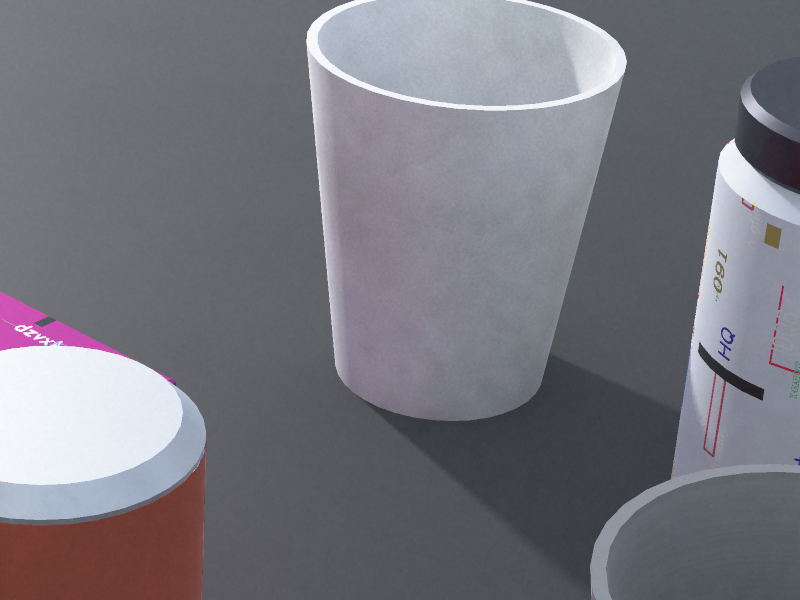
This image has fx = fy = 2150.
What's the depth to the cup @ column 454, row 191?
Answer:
0.581 metres
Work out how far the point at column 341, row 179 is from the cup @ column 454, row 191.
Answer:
0.036 metres
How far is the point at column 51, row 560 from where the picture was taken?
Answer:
0.344 metres
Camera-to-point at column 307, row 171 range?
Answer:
0.772 metres
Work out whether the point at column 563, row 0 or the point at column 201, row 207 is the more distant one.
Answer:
the point at column 563, row 0
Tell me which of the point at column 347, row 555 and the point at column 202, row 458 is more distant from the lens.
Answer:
the point at column 347, row 555
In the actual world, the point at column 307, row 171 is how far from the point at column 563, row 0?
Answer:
0.222 metres
